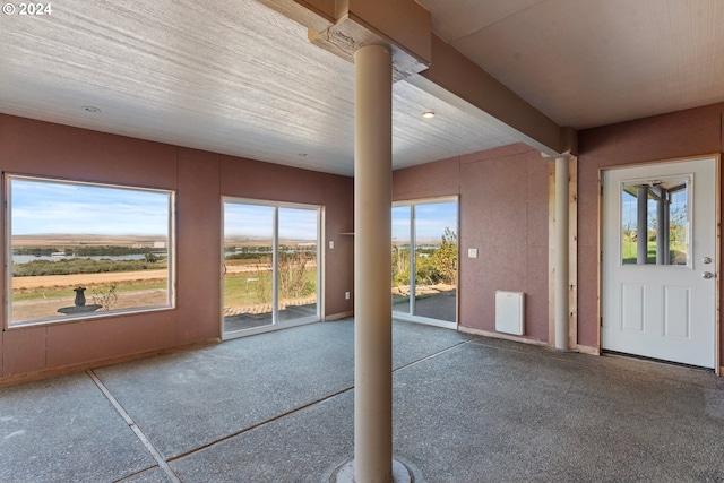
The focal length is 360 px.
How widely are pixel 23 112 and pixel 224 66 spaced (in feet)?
7.86

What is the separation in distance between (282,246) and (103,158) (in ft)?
8.43

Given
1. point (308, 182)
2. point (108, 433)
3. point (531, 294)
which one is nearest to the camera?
point (108, 433)

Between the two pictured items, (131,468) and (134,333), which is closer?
(131,468)

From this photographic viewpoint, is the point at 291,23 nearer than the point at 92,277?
Yes

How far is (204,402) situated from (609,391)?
3.52 metres

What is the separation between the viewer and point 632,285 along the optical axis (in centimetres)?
401

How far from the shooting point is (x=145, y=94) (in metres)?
3.07

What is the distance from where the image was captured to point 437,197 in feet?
18.7

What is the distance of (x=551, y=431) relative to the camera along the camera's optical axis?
8.25 ft

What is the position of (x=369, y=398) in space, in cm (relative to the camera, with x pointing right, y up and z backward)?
(4, -84, -192)

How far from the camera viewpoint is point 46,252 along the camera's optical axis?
12.5 ft

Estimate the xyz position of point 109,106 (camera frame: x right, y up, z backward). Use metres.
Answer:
(-2.35, 1.25, -3.33)

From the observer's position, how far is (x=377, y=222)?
1.91m

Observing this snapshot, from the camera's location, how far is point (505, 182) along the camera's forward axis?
16.4 feet

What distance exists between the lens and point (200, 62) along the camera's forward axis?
2578 millimetres

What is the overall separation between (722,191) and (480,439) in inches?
135

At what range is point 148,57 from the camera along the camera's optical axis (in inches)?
98.1

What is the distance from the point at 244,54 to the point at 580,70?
2.56m

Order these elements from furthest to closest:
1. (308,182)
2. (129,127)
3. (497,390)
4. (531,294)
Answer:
(308,182), (531,294), (129,127), (497,390)

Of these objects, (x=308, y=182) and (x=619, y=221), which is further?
(x=308, y=182)

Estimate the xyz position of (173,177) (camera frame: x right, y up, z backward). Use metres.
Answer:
(-2.40, 0.82, -4.57)

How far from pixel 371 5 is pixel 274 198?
411cm
